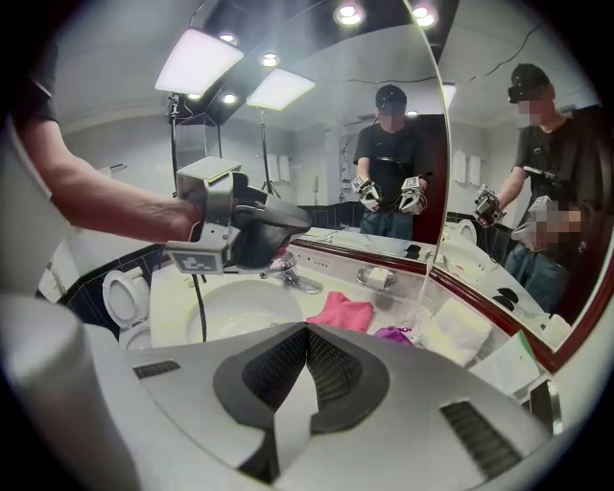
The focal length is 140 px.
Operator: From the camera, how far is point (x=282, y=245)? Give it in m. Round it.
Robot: roughly 0.20m
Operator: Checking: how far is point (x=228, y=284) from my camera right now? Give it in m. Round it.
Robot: roughly 0.54m
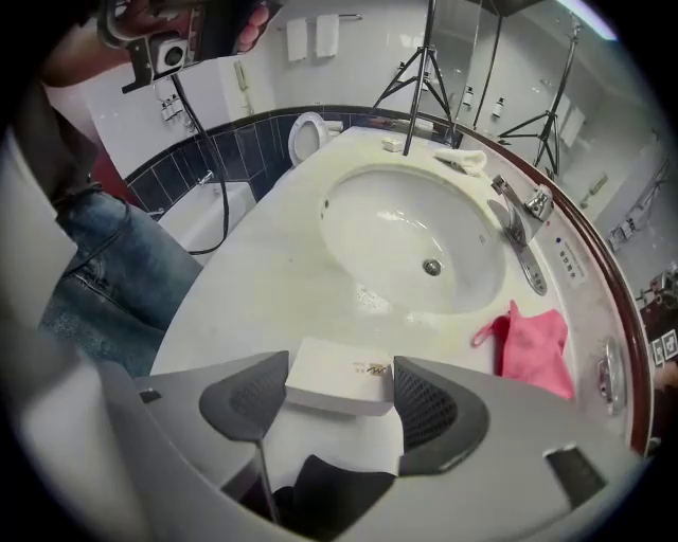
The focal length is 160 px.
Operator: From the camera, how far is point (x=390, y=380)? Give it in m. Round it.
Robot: roughly 0.11m
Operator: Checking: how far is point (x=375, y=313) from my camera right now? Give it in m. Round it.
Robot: roughly 0.15m
